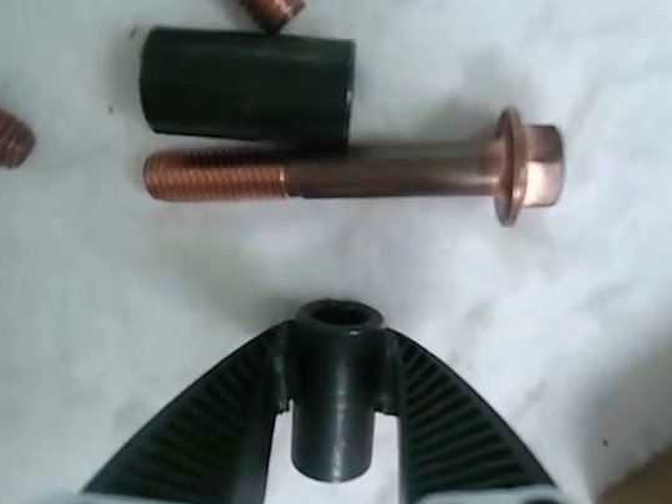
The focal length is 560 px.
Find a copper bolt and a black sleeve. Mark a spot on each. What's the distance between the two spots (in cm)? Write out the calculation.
Copper bolt: at (351, 174), depth ≈ 10.2 cm
Black sleeve: at (337, 393), depth ≈ 11.5 cm
Gap in the image plane ≈ 4.3 cm
Depth gap = 11.5 − 10.2 = 1.3 cm
Distance = √(gap in the image plane² + depth gap²) = √(4.3² + 1.3²) = 4.5 cm
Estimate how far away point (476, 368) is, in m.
0.13
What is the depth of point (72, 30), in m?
0.10
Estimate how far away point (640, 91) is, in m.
0.10
